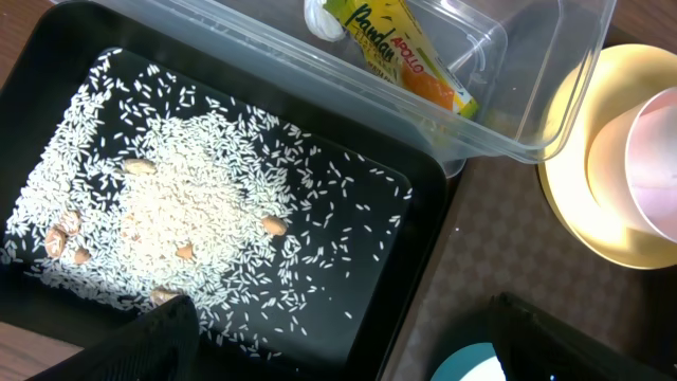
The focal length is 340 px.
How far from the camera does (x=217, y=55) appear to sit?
215mm

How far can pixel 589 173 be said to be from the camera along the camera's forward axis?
0.288 meters

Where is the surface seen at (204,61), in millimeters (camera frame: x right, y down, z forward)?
(-91, -86, 227)

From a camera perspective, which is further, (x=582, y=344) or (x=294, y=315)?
(x=294, y=315)

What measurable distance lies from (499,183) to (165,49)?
0.879ft

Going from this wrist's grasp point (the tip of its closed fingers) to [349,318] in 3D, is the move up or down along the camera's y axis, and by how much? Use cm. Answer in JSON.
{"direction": "down", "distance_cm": 6.1}

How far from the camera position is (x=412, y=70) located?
0.816ft

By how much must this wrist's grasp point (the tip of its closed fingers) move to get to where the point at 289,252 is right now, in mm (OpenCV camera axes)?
(-36, 11, 154)

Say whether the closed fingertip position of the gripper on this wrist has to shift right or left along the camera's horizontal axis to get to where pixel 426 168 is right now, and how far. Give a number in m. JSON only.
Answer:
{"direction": "right", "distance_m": 0.062}

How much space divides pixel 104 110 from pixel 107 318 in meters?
0.141

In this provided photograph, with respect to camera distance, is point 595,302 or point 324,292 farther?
point 595,302

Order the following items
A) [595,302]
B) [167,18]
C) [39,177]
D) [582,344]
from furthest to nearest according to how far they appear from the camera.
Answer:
[595,302], [39,177], [167,18], [582,344]

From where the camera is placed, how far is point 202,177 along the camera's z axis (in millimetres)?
243

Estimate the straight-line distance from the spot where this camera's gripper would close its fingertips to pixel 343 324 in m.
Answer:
0.171

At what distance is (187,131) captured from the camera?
243 mm

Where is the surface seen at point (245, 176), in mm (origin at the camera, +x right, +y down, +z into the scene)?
(-68, -11, 247)

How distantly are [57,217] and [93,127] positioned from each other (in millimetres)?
65

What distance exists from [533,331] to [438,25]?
263 millimetres

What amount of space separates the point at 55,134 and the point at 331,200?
0.194 m

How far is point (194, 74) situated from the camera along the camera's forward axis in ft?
0.792

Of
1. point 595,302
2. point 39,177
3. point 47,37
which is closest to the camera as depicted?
point 47,37

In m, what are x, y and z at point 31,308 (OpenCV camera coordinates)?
(-0.192, 0.073, 0.211)

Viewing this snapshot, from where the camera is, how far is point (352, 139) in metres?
0.251

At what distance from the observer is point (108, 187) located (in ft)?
0.766

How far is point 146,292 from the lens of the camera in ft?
0.767

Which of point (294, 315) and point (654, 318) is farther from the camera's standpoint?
point (654, 318)

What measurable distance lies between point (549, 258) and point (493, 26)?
196 millimetres
